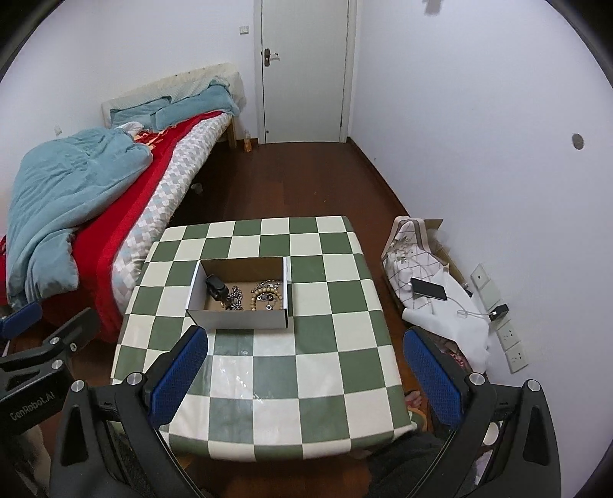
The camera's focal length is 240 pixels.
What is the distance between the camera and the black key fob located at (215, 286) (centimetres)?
42.9 cm.
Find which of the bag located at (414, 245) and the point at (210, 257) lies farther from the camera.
The bag located at (414, 245).
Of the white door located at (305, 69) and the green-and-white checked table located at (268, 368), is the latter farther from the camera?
No.
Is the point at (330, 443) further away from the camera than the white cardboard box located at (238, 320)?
No.
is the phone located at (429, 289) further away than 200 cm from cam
No.
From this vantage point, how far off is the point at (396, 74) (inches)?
42.9 in.
